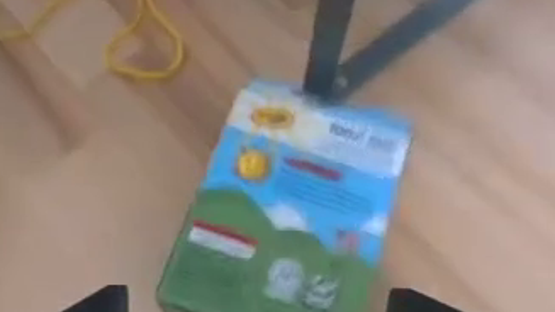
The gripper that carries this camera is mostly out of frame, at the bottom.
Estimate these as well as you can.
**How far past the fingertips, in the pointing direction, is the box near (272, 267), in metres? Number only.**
0.085

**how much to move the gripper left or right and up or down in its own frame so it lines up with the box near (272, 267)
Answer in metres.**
0.010 right, 0.033 down

